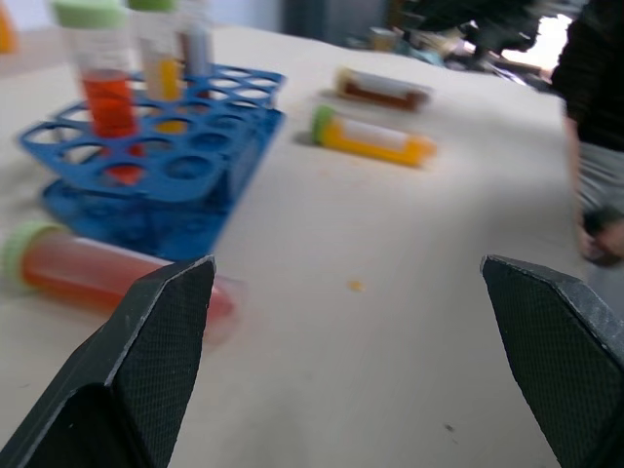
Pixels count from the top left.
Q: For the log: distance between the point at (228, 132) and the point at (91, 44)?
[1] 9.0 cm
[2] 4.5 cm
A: 1
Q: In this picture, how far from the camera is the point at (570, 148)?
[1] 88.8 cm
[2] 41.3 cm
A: 2
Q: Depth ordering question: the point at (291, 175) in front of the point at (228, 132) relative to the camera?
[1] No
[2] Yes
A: 1
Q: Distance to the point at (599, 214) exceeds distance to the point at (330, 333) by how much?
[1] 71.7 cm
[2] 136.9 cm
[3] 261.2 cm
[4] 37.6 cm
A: 1
